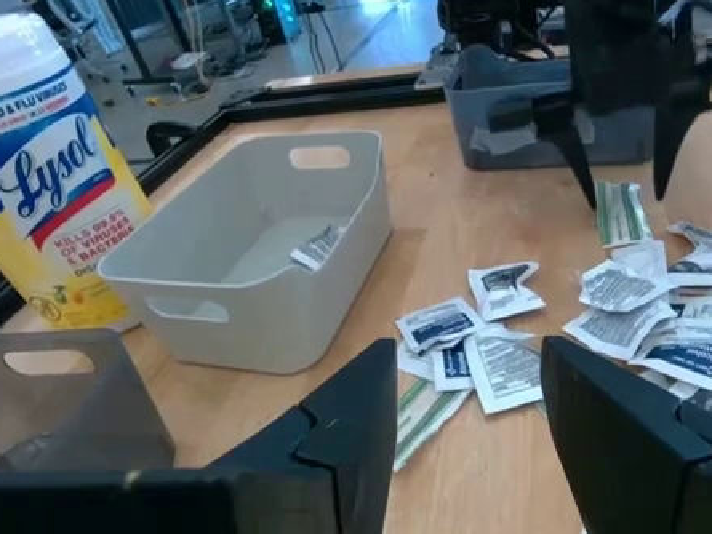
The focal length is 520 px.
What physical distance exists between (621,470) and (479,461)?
0.628ft

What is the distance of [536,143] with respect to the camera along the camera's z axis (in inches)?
17.57

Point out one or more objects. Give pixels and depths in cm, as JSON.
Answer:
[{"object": "strip", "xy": [623, 216], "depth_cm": 37.1}]

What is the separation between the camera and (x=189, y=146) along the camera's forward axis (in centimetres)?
69.1

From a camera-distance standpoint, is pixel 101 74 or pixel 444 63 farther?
pixel 101 74

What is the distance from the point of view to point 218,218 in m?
0.426

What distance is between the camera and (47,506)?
38 mm

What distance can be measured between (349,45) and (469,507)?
143.46 inches

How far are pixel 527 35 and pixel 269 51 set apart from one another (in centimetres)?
391.3

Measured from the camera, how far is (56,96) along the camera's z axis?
1.113 feet

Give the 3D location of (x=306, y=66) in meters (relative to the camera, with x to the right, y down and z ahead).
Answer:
(-0.326, -1.365, 3.565)

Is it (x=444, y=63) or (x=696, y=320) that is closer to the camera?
(x=696, y=320)

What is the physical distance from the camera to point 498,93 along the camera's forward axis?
43.1 cm

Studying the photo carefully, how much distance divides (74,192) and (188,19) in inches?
179.38

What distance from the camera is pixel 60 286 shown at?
37.9 cm

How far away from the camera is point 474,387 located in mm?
279

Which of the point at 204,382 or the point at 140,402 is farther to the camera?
the point at 204,382

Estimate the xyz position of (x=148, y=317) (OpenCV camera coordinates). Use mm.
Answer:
(-126, 31, 335)
